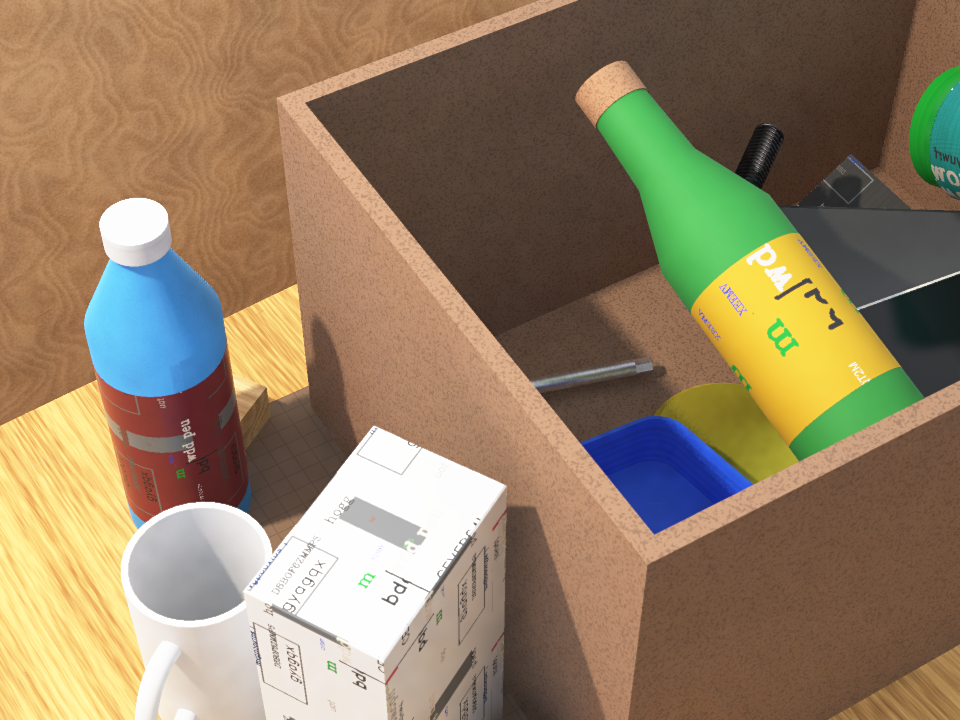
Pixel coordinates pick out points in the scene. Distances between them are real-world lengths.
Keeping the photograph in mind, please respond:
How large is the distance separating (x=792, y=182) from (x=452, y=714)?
44.2cm

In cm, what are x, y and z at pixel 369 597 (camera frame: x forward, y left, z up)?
(66.9, 4.2, -9.0)

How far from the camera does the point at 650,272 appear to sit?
1.037 m

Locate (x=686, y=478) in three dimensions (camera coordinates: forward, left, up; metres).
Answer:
(0.885, -0.103, -0.059)

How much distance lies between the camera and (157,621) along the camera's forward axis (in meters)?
0.761

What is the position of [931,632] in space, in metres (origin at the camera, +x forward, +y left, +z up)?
(0.840, -0.214, -0.129)

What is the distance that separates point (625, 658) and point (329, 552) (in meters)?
0.124

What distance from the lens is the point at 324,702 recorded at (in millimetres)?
702

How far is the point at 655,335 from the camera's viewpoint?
1.004 meters

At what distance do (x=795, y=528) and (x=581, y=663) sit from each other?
0.118 metres

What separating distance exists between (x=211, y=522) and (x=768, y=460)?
286mm

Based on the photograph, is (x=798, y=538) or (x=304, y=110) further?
(x=304, y=110)

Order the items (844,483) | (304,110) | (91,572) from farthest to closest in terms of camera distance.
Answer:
(91,572) > (304,110) > (844,483)

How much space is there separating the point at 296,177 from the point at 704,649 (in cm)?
29.2

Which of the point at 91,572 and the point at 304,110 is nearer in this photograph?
the point at 304,110

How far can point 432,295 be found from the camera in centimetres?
72.7

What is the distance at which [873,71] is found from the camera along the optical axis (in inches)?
40.40

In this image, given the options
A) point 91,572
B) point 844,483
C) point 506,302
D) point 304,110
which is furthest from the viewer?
point 506,302

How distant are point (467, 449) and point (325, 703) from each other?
0.423 ft

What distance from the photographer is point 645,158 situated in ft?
2.633

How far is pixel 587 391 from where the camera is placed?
976 millimetres

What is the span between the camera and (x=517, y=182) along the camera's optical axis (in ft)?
3.028
